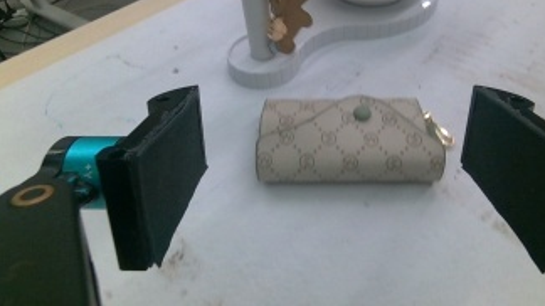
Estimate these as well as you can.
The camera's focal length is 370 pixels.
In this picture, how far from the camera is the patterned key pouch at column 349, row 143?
0.213 m
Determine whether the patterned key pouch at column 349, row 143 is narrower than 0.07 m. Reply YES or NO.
YES
